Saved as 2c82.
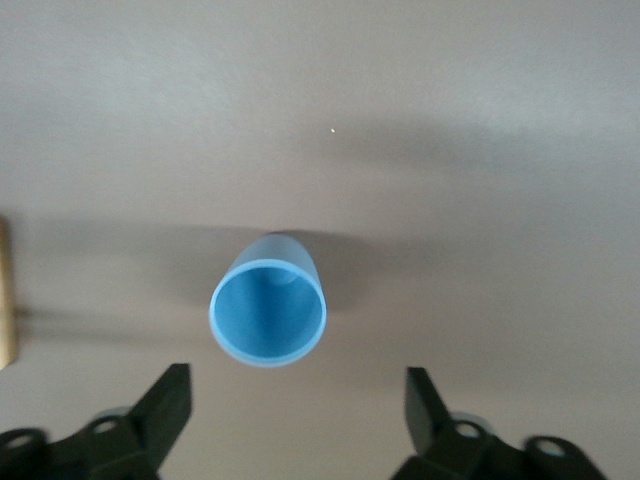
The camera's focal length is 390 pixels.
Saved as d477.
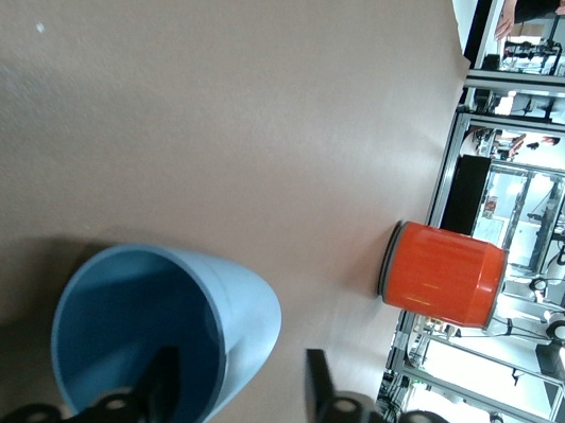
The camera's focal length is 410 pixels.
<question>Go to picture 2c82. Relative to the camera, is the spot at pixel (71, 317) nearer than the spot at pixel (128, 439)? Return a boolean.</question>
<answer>false</answer>
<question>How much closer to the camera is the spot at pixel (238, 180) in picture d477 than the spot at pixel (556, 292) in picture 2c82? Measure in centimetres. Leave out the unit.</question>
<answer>11.2</answer>
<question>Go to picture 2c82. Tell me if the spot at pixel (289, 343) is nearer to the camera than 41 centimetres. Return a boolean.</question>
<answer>true</answer>
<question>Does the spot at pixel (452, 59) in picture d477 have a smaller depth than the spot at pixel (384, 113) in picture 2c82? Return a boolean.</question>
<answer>false</answer>
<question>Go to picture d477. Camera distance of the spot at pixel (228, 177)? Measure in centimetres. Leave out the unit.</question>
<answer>26.1</answer>
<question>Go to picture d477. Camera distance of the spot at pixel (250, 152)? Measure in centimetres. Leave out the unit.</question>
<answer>27.6</answer>
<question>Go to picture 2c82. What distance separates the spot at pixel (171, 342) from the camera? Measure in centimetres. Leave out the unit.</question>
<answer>38.0</answer>
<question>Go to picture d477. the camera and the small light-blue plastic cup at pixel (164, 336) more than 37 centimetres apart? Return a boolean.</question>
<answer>false</answer>
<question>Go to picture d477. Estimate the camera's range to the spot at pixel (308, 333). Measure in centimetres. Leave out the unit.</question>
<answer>47.9</answer>
